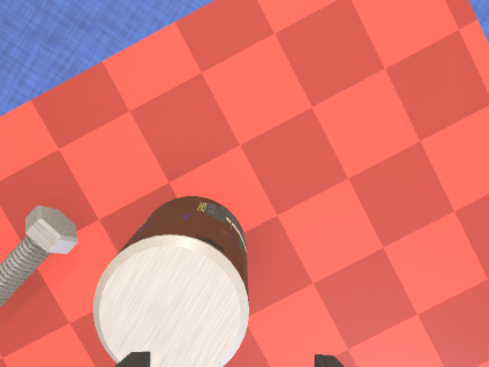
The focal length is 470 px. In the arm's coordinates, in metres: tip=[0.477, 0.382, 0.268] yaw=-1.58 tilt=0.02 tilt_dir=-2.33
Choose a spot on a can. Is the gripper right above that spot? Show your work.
Can: pixel (178, 287)
Where the gripper would land: (237, 205)
Error right in the picture ≈ -0.027 m
Error up in the picture ≈ -0.016 m
Picture right, in the arm's axes = (cos(yaw), sin(yaw)) = (cos(-1.58), sin(-1.58)) = (-0.009, -1.000)
Picture up, in the arm's axes = (-sin(yaw), cos(yaw)) = (1.000, -0.009)
Move = error right * picture right + error up * picture up = -0.027 * (-0.009, -1.000) + (-0.016) * (1.000, -0.009) = (-0.016, 0.027) m
Goal = tip + move = (0.477, 0.382) + (-0.016, 0.027) = (0.461, 0.409) m
Length of the move = sqrt((-0.016)^2 + 0.027^2) = 0.031 m
Lined up (within 0.02 m)? 0.031 >= 0.02, so no
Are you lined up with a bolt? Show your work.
Bolt: pixel (27, 256)
Where the gripper would land: (237, 205)
Error right in the picture ≈ -0.135 m
Error up in the picture ≈ -0.030 m
Picture right, in the arm's axes = (cos(yaw), sin(yaw)) = (cos(-1.58), sin(-1.58)) = (-0.009, -1.000)
Picture up, in the arm's axes = (-sin(yaw), cos(yaw)) = (1.000, -0.009)
Move = error right * picture right + error up * picture up = -0.135 * (-0.009, -1.000) + (-0.030) * (1.000, -0.009) = (-0.029, 0.135) m
Goal = tip + move = (0.477, 0.382) + (-0.029, 0.135) = (0.448, 0.517) m
Length of the move = sqrt((-0.029)^2 + 0.135^2) = 0.138 m
Lined up (within 0.02 m)? 0.138 >= 0.02, so no
